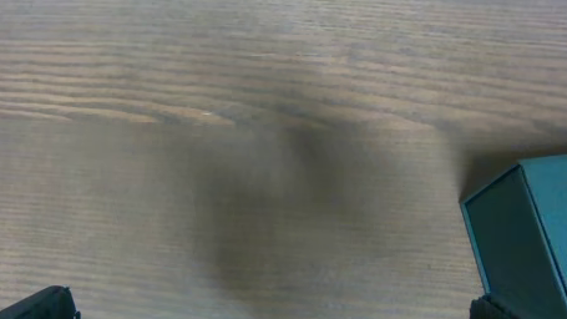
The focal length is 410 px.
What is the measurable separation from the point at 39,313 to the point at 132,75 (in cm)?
30.1

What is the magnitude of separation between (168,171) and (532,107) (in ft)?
0.987

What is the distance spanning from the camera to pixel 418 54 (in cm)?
35.9

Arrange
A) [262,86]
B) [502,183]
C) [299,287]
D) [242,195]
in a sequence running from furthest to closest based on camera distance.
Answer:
[262,86], [242,195], [299,287], [502,183]

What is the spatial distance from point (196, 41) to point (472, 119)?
0.246 metres

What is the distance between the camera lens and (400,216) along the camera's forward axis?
11.81 inches

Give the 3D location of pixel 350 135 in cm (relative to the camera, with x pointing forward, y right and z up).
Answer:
(32.7, 5.4, 1.9)

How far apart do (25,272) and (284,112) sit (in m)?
0.227

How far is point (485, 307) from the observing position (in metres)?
0.090

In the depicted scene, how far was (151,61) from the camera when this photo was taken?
1.169 feet

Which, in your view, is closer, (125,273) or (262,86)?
(125,273)

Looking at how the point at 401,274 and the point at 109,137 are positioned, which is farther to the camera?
the point at 109,137

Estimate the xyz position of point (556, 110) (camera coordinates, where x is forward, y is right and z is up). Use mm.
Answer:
(336, 225, 40)

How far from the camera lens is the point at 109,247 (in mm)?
289

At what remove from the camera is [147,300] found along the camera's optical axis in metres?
0.275

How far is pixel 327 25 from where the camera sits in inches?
14.67

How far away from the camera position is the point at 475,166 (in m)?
0.316

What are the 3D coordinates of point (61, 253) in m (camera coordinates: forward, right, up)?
(0.287, -0.161, -0.068)

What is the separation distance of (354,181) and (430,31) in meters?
0.164

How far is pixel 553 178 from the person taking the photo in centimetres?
22.4

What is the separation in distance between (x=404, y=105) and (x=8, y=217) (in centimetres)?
32.3

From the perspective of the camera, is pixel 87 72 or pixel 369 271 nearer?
pixel 369 271

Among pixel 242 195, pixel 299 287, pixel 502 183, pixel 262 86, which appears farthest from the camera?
pixel 262 86
